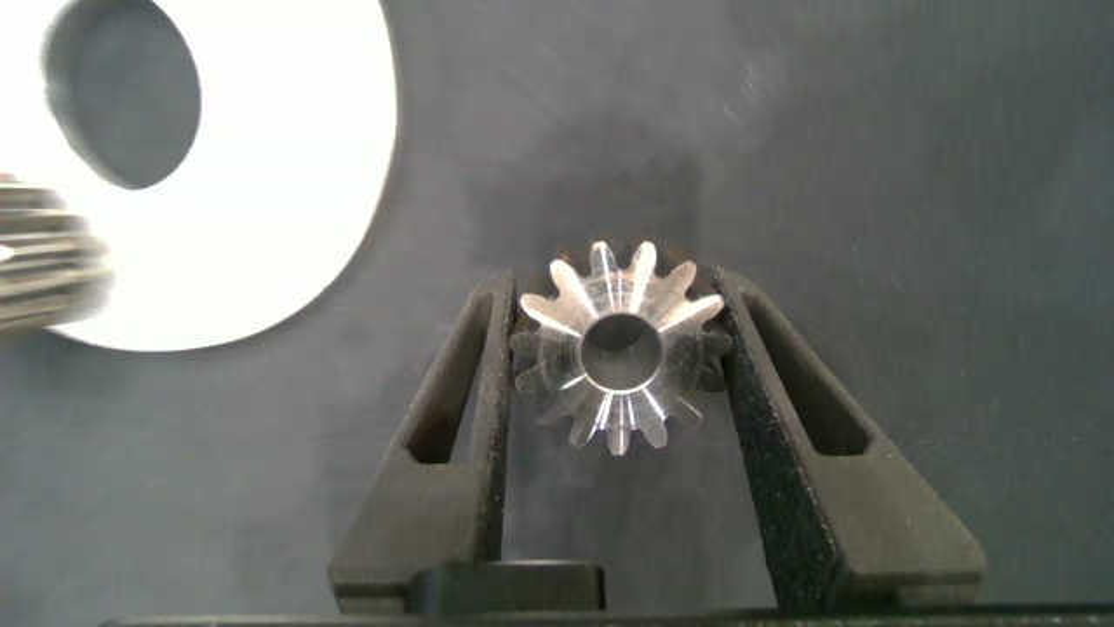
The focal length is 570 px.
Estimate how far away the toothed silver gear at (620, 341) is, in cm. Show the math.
Real span ≈ 3.6 cm
Edge pixels: (600, 431), (642, 244)
Span in pixels = √((642 - 600)² + (431 - 244)²) = 192 px
Distance = focal length × real span / span in pixels = 570 × 3.6 / 192 = 10.7 cm
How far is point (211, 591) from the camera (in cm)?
18.3
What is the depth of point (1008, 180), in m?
0.139
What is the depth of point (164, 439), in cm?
17.2
